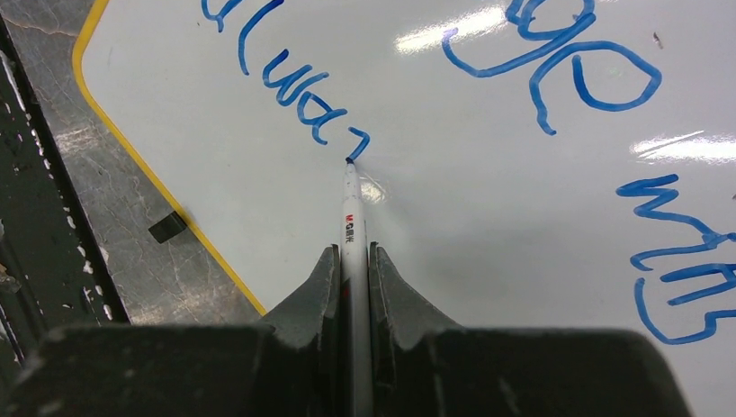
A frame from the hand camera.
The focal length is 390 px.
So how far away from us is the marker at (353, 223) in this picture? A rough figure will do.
Approximately 15 cm.
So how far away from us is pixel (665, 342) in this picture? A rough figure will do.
Approximately 17 cm.
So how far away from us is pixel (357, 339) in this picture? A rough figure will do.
Approximately 11 cm.
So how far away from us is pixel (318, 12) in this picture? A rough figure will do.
Approximately 16 cm.
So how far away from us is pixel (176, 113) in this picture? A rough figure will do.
Approximately 21 cm.
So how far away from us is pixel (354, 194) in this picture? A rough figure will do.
Approximately 17 cm.
